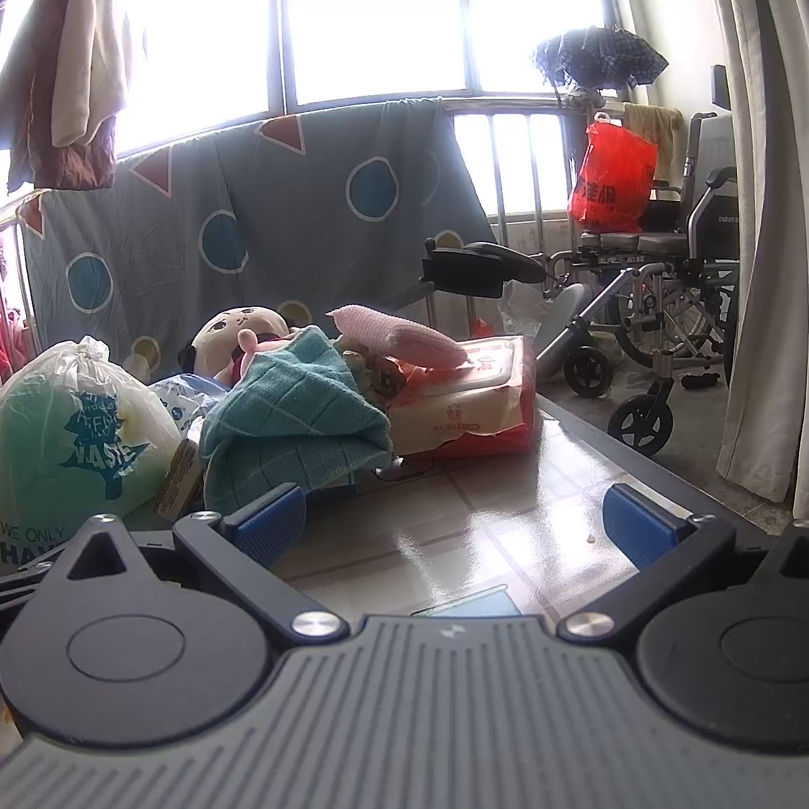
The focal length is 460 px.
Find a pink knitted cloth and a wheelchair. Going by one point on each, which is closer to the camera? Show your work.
Pink knitted cloth: at (403, 333), depth ≈ 38.9 cm
Wheelchair: at (664, 274), depth ≈ 102.2 cm
Depths: 38.9 < 102.2
Answer: pink knitted cloth
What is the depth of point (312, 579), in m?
0.266
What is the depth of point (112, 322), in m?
1.341
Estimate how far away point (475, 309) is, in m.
1.778
